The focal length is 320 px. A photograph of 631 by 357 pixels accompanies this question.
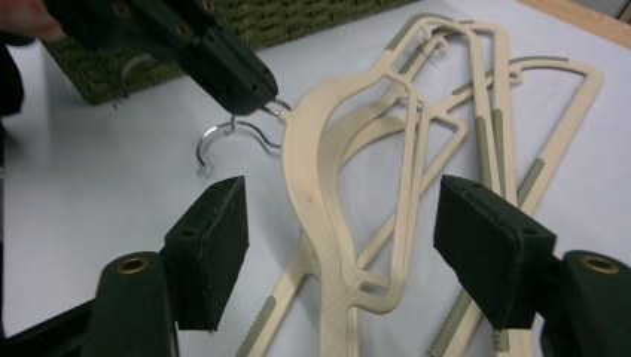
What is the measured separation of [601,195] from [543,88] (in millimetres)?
104

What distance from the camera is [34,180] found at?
216mm

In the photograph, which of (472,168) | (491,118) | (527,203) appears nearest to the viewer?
(527,203)

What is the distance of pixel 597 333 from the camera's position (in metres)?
0.049

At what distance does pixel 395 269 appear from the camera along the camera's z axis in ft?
0.557

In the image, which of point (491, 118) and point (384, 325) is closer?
point (384, 325)

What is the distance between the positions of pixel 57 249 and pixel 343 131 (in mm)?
190

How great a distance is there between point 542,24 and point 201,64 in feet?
1.124

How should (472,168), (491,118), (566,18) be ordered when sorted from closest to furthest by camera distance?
(472,168)
(491,118)
(566,18)

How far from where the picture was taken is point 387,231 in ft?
0.602

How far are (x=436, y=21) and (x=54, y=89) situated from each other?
0.349 metres

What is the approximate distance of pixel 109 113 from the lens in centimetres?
25.6

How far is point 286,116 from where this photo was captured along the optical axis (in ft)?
0.519

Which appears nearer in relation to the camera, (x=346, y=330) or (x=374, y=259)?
(x=346, y=330)

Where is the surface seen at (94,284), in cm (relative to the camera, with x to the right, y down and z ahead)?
(-11.7, 5.6, 17.1)

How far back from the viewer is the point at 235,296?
16.5 cm

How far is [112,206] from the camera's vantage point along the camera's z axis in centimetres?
20.2

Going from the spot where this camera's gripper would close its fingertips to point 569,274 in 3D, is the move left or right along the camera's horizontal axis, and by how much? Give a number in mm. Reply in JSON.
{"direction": "right", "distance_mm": 41}

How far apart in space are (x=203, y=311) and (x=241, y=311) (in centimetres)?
9.8

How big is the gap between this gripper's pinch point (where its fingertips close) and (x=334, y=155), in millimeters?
108

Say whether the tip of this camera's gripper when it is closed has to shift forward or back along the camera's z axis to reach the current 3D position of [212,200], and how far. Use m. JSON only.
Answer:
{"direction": "back", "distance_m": 0.027}

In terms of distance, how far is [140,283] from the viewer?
0.061m

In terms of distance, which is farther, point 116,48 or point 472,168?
point 472,168

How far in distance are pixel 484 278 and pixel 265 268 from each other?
11.9cm

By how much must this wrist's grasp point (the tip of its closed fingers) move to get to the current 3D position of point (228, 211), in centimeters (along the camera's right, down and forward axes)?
(-3.1, 0.0, -2.8)

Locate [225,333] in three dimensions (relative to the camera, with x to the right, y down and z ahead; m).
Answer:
(-0.043, 0.074, 0.155)

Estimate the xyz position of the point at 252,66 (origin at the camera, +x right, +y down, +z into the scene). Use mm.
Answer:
(-28, -50, 144)
